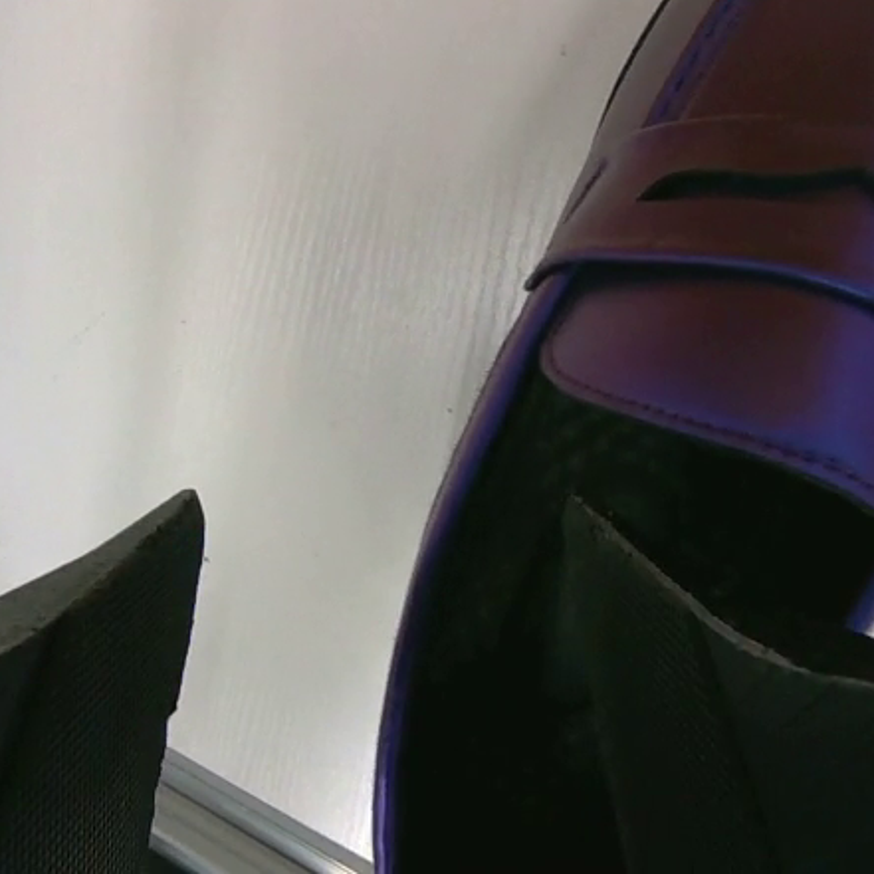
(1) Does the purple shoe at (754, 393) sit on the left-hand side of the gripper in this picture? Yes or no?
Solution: no
